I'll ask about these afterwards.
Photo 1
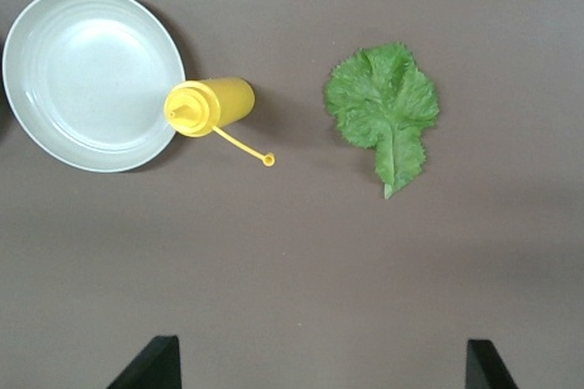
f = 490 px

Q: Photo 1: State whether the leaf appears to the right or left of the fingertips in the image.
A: Right.
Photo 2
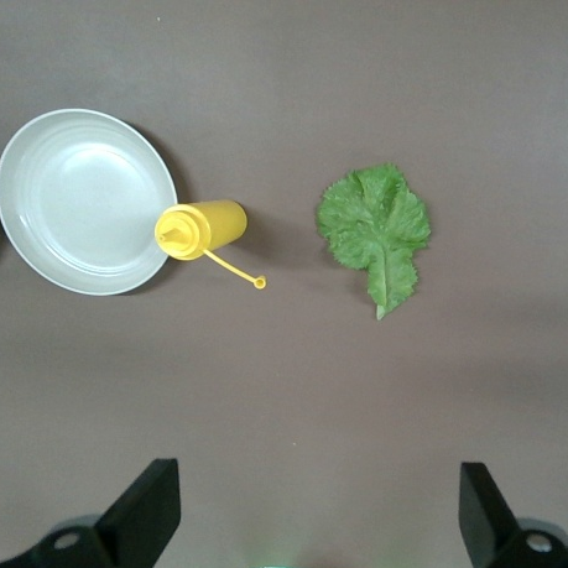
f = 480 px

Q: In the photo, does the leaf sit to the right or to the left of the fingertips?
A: Right.
